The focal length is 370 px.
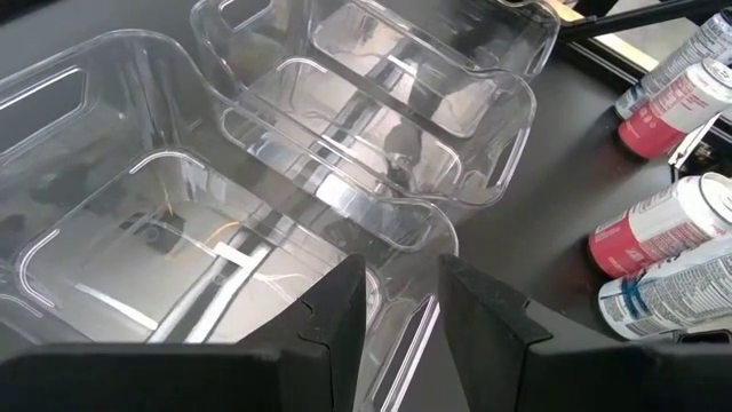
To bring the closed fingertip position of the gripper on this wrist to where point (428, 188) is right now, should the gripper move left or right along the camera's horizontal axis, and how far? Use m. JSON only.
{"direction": "right", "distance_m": 0.051}

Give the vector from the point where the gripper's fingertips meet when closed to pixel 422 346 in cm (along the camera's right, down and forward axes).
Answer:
(1.9, 5.6, 9.3)

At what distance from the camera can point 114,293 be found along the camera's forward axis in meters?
0.255

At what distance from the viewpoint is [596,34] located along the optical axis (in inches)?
21.80

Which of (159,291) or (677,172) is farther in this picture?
(677,172)

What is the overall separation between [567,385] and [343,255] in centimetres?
27.5

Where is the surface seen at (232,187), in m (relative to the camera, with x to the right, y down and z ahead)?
(-0.118, -0.019, 0.320)

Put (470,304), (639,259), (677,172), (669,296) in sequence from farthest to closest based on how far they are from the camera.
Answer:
1. (677,172)
2. (639,259)
3. (669,296)
4. (470,304)

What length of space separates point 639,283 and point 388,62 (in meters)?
0.361

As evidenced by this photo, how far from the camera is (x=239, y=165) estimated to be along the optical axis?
1.092 feet

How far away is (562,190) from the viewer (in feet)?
1.450

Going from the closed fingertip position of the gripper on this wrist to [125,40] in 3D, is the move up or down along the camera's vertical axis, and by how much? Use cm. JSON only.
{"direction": "up", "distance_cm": 12.6}

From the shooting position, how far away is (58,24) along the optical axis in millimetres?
351

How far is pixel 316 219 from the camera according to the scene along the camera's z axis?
329mm

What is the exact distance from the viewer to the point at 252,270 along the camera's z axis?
0.953 ft

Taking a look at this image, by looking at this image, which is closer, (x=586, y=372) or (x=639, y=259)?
(x=586, y=372)

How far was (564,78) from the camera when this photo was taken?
0.565 meters

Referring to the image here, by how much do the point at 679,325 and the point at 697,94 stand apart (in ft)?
0.965

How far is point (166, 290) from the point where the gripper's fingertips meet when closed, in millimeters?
225

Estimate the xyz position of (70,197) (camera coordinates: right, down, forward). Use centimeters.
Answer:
(-22.1, -0.9, 27.1)

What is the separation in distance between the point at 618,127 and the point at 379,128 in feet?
1.264

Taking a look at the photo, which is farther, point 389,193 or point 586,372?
point 389,193

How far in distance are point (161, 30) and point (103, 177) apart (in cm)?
19.2

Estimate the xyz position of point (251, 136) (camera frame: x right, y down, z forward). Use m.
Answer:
(-0.112, -0.069, 0.351)

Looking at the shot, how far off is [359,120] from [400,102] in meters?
0.064

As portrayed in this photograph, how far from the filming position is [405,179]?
1.250ft

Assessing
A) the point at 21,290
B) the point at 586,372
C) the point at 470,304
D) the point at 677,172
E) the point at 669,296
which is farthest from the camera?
the point at 677,172
